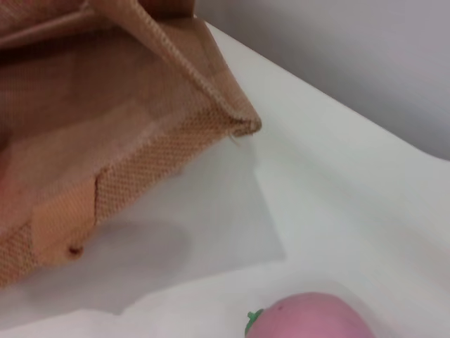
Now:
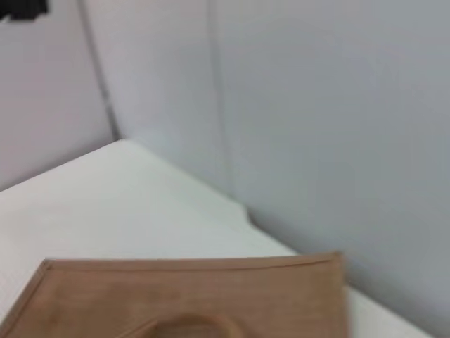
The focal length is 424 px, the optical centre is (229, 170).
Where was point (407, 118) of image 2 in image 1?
out of view
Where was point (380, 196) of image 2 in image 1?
out of view
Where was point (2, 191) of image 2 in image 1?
out of view
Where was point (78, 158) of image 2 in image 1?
out of view
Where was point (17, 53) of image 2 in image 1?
out of view
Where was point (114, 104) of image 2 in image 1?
out of view
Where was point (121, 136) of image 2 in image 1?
out of view
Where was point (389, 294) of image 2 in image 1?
[321, 69]
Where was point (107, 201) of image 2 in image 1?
out of view
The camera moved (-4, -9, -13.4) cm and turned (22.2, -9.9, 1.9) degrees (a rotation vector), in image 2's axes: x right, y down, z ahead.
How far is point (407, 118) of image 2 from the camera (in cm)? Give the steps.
In image 1: out of view, so can't triangulate
Depth ≈ 37.3 cm
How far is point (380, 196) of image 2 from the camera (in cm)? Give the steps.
In image 1: out of view, so can't triangulate
Depth ≈ 43.7 cm
